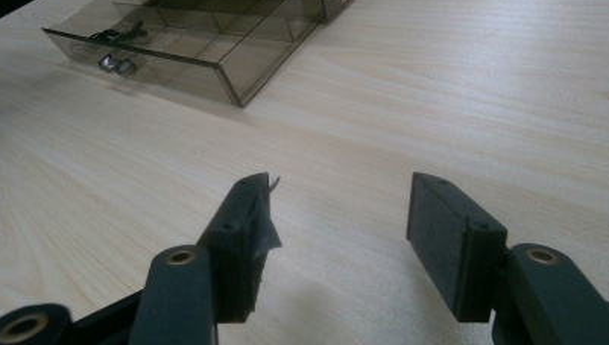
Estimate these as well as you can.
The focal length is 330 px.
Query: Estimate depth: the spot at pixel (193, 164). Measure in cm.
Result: 22.2 cm
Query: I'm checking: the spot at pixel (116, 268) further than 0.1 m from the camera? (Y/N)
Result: Y
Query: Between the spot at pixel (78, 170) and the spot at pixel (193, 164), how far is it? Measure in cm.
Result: 10.0 cm
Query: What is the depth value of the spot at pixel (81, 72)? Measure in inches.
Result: 14.2 in
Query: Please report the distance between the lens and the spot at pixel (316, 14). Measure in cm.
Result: 28.0 cm
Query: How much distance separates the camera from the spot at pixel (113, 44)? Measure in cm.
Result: 29.0 cm
